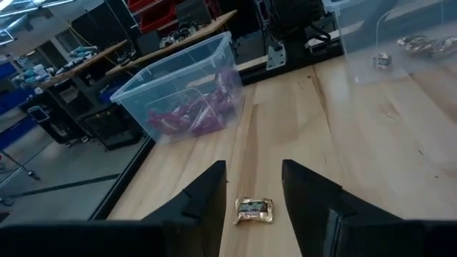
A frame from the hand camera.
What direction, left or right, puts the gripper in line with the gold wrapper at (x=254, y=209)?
right
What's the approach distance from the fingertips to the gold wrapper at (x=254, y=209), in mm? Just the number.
132
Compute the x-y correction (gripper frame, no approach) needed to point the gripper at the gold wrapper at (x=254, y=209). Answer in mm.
19 to the right and 129 down
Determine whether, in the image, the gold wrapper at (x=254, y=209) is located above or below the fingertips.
below
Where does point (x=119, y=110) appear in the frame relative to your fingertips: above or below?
above
